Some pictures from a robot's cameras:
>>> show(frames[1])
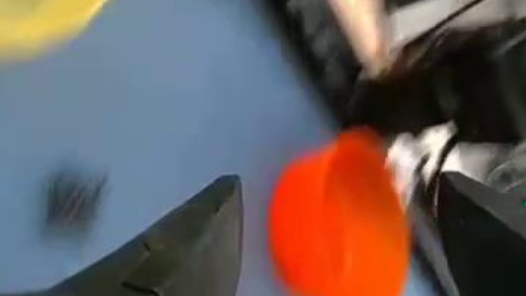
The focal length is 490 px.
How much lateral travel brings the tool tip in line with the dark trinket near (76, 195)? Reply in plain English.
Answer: Measured sideways from the fingers, the position of the dark trinket near (76, 195) is 3.9in to the left.
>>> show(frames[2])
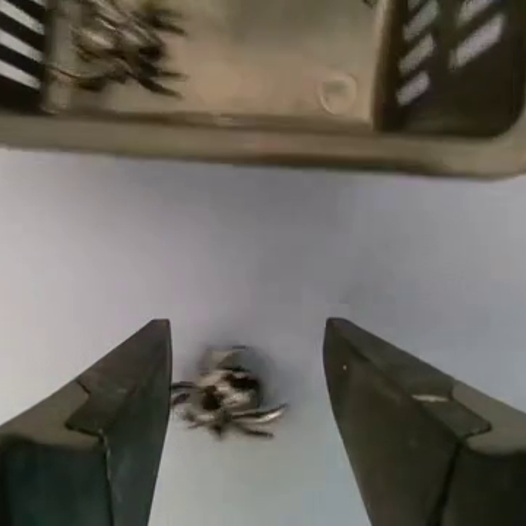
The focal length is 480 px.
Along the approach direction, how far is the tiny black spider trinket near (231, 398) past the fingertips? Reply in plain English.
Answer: The forward distance from the fingertips along the tool axis to the tiny black spider trinket near (231, 398) is 0.3in.
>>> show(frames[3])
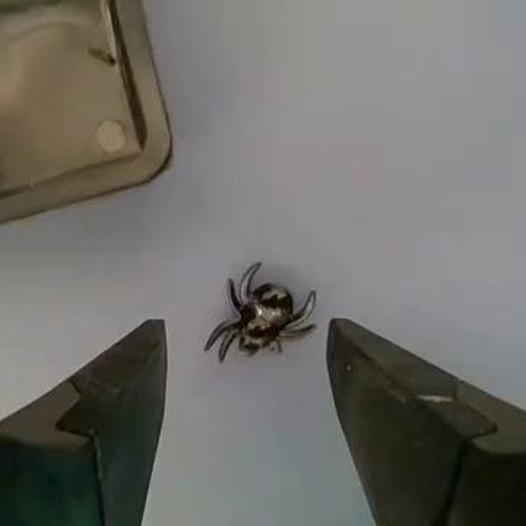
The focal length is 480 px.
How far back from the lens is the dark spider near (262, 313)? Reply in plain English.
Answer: By my estimate, the dark spider near (262, 313) is 5.5in from the camera.
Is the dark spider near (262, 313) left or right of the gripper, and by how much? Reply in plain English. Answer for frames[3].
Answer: The horizontal offset in the image from the tool tip to the dark spider near (262, 313) is 0.2in to the right.
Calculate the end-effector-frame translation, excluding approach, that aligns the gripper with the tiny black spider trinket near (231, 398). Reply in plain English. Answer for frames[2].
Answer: Lining the jaws up with the tiny black spider trinket near (231, 398) requires a translation of 0.2in to the left and 0.8in down.
